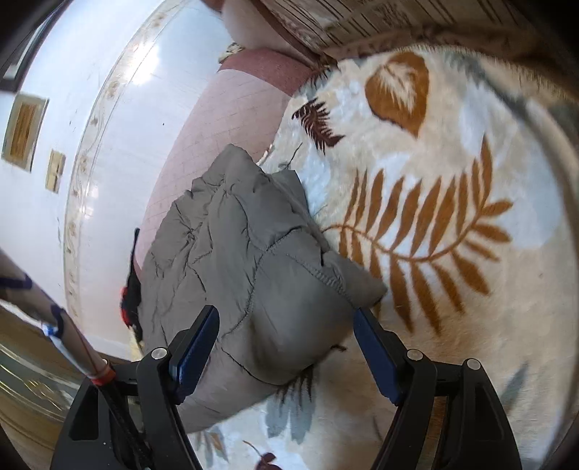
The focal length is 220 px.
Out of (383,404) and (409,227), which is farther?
(409,227)

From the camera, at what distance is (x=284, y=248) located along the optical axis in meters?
0.143

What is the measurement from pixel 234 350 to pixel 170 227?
0.788 feet

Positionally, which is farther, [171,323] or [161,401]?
[171,323]

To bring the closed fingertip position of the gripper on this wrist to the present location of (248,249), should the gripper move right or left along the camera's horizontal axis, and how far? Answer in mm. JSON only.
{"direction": "left", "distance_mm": 28}

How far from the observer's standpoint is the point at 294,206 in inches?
6.88

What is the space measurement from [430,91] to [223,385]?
33.2 cm

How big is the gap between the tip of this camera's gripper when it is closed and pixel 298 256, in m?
0.034

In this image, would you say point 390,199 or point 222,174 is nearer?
point 390,199

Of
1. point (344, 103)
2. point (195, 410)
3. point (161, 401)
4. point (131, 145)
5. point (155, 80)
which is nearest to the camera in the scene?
point (161, 401)

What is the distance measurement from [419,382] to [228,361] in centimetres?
14.1

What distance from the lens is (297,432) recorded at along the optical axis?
154 mm

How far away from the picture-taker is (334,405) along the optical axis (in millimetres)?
141

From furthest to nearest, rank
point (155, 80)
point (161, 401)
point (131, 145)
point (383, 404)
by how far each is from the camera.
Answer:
point (131, 145)
point (155, 80)
point (383, 404)
point (161, 401)

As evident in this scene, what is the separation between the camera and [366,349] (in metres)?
0.091

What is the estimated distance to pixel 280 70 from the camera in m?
0.385

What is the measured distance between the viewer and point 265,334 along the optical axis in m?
0.143

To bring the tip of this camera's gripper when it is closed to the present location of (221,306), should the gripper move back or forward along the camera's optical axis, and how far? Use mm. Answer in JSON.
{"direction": "forward", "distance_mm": 42}

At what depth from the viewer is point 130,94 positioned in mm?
475

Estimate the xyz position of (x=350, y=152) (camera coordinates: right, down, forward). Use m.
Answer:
(0.063, -0.095, 0.196)

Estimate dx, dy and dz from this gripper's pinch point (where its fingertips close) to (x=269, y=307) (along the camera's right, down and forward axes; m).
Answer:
(-0.012, 0.001, 0.011)

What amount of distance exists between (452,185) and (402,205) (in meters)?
0.043

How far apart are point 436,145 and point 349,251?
118 mm

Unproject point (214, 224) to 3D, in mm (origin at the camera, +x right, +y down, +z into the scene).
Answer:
(-71, -25, 211)

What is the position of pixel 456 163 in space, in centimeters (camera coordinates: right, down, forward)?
(12.3, -6.2, 11.7)

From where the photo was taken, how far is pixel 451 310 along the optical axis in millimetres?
100

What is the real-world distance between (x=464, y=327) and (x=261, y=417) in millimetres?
221
